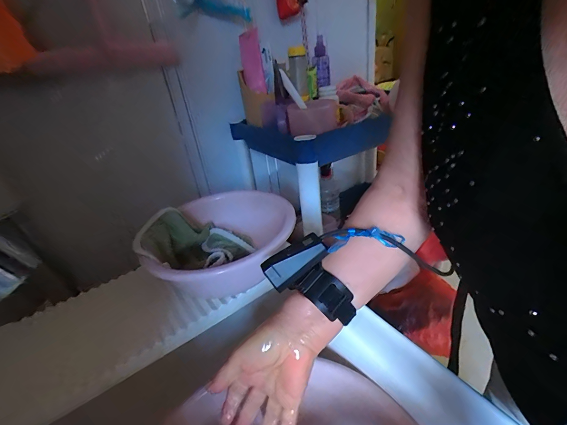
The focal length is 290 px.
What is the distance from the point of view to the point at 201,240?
47.8cm

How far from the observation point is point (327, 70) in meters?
0.728

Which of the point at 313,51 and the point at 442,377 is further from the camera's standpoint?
the point at 313,51

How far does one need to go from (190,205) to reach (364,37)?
692mm

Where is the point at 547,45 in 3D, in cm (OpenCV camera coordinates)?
(13.2, -8.3, 14.6)

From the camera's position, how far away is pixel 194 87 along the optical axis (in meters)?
0.695

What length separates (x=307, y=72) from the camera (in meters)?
0.637

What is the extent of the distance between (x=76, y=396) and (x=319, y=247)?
31.0 cm

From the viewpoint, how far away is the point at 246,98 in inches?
24.79

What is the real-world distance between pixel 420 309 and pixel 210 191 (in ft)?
2.013

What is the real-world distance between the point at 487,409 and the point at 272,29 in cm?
73.8

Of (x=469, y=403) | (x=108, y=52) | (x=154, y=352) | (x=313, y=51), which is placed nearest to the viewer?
(x=469, y=403)

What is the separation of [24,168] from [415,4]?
2.387 feet

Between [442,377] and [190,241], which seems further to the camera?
[190,241]

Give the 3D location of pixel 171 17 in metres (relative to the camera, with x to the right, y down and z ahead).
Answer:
(-0.222, -0.386, 0.578)

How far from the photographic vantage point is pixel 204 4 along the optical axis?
0.579 metres

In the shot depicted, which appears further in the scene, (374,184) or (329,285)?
(374,184)

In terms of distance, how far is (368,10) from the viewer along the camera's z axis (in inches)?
31.63

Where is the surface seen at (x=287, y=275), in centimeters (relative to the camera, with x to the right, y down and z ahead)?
(0.4, 6.6, 30.4)

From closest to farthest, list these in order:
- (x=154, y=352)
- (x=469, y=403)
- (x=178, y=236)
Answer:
(x=469, y=403), (x=154, y=352), (x=178, y=236)

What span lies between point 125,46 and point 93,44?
0.120 metres

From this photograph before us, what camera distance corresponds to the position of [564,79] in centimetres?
14.4

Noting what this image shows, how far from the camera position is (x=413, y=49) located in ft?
0.755
